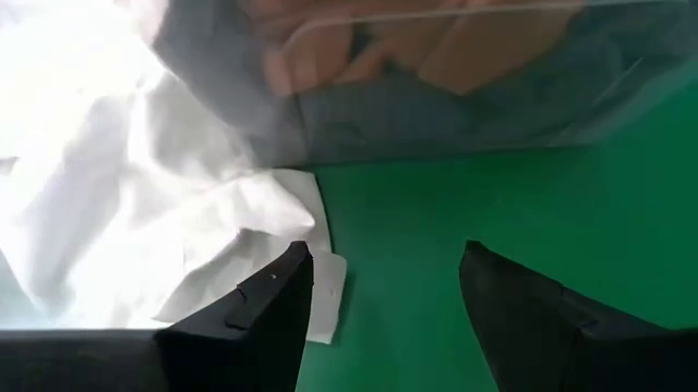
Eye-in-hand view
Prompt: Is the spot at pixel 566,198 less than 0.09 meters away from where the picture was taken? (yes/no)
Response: no

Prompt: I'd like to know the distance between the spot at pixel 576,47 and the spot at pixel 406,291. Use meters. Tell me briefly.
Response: About 0.135 meters, straight-line.

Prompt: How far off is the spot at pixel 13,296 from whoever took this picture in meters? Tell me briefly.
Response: Depth: 0.191 meters.

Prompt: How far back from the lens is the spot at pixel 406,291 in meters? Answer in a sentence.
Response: The depth is 0.192 meters.

